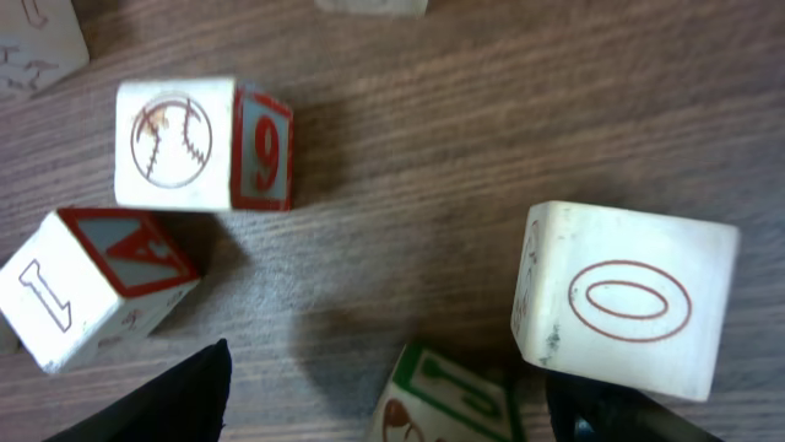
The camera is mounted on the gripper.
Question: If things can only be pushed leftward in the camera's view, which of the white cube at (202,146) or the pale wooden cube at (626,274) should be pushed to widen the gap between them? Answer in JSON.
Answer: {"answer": "the white cube"}

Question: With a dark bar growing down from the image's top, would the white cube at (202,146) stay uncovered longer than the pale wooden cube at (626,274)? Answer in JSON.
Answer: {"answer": "no"}

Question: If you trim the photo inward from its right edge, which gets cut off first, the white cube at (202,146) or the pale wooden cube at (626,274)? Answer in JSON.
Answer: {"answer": "the pale wooden cube"}

